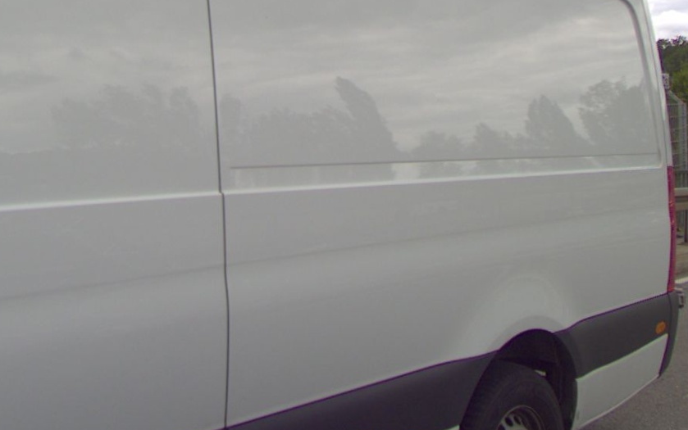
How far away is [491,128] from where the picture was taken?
118 inches

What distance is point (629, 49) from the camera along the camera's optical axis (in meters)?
3.85

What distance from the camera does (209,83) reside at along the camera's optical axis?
190cm

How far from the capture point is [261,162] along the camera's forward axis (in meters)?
2.18

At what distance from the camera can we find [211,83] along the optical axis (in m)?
1.98

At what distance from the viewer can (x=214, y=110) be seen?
1.97 metres

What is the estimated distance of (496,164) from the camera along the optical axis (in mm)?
2985

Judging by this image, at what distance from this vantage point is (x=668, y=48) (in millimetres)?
4145

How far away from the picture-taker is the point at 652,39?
13.2 feet

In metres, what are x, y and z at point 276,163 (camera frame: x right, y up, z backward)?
(-0.19, 0.14, -2.22)
